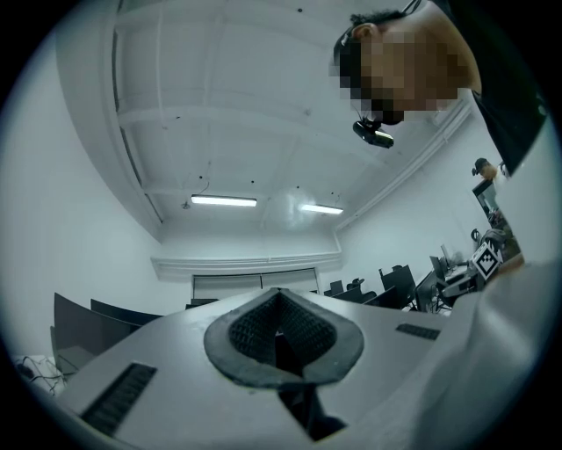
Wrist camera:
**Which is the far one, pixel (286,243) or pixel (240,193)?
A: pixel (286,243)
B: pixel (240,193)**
A

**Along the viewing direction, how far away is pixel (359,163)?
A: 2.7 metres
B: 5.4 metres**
A

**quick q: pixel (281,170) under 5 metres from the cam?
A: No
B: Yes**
B

